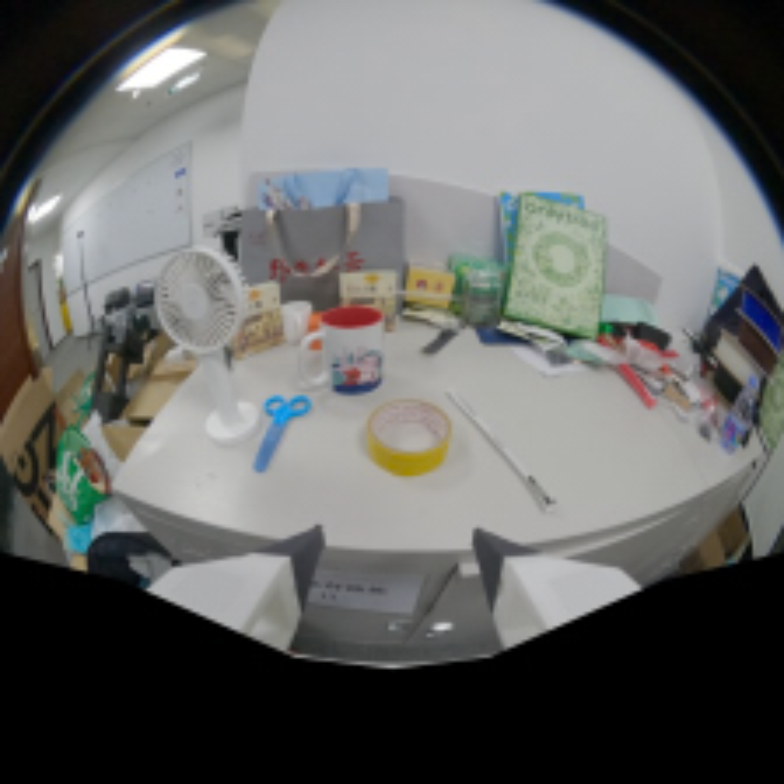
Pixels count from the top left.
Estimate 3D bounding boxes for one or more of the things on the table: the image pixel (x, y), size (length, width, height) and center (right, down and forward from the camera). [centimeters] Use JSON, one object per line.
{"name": "yellow tape roll", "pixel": [407, 435], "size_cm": [8.9, 8.4, 3.1], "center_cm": [2.0, 4.6, 31.6]}

